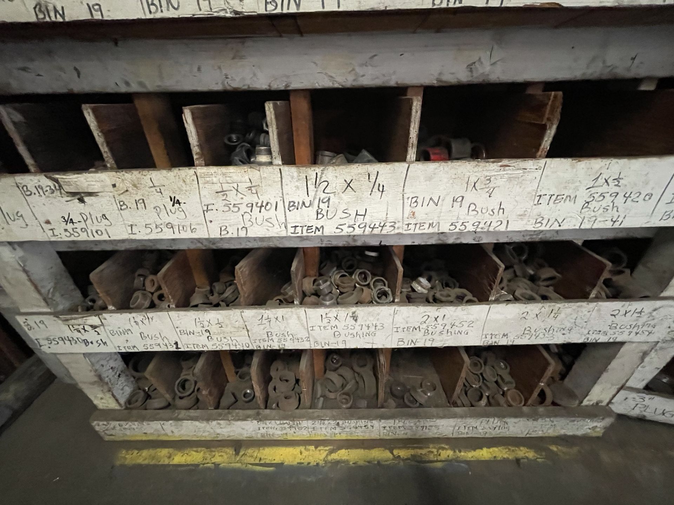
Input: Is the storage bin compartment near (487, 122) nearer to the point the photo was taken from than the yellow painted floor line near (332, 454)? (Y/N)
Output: Y
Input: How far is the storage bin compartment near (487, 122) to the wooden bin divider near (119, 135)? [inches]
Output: around 29.0 inches
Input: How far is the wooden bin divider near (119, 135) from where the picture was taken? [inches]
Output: around 24.5 inches
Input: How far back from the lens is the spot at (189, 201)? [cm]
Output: around 59.9 centimetres
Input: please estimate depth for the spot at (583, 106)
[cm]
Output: around 73.1 centimetres
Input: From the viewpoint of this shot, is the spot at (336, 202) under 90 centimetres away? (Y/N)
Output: Y
